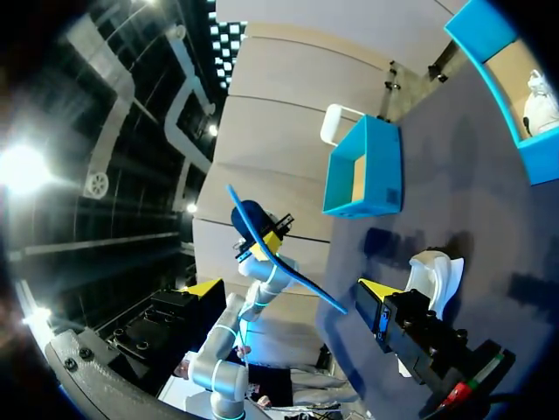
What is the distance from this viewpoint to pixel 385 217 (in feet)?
1.836

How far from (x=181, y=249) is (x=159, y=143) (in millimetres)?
3831

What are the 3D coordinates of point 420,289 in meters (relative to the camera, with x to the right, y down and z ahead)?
(0.274, 0.157, 0.297)

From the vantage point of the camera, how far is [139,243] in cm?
371.8

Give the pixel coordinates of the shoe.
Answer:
(432, 276)

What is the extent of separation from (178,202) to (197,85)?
374.6cm

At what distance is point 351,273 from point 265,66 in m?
2.145

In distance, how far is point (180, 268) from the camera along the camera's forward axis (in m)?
5.760

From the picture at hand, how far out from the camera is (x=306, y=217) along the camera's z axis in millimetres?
1889

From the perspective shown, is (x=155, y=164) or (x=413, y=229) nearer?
(x=413, y=229)

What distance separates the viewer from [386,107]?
1787 mm

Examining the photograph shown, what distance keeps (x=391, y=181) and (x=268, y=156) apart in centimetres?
166.1

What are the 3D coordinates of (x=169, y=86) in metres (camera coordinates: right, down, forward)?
(-3.067, -3.227, 2.969)

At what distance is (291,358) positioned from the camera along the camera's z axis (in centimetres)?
199.4

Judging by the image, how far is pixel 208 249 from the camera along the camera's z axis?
180.6 centimetres

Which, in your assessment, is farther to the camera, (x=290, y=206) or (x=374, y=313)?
(x=290, y=206)

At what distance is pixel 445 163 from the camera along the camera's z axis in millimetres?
316

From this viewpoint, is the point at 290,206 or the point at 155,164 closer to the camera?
the point at 290,206

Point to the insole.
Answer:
(279, 263)
